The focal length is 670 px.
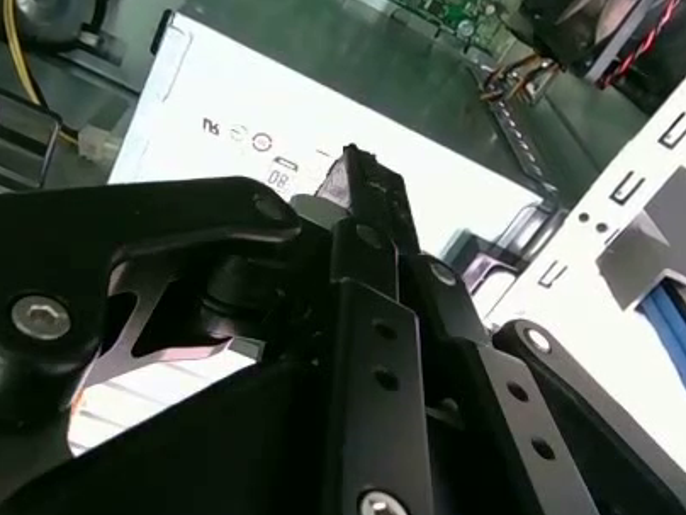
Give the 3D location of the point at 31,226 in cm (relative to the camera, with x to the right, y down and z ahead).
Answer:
(-4.0, -0.4, 8.4)

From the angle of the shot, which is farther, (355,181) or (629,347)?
(629,347)

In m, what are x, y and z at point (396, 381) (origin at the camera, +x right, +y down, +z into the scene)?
(0.006, 0.015, 0.083)

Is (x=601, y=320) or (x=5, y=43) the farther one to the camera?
(x=601, y=320)

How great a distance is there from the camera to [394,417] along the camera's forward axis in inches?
3.01

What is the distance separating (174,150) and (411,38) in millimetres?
162

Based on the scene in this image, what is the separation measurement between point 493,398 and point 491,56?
28.7 cm

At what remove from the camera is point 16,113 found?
218 millimetres

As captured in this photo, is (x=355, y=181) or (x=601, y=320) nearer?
(x=355, y=181)

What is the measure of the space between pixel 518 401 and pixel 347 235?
42mm

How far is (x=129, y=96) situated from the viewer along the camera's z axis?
1.161 ft

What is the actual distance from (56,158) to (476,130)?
0.551ft

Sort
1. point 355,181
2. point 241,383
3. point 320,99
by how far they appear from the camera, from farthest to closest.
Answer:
point 320,99 > point 355,181 > point 241,383

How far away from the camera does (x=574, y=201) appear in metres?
0.234

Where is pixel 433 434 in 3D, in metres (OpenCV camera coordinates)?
(0.012, 0.023, 0.090)

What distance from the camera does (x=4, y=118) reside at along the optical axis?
0.218 meters

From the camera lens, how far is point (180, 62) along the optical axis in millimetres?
202

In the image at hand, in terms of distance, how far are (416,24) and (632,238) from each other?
0.617 feet

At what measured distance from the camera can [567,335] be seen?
0.466 metres

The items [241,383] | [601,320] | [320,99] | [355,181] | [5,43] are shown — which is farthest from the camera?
[601,320]

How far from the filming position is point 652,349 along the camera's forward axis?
0.473m

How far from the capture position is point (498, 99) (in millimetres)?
273

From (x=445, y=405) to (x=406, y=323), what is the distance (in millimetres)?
13
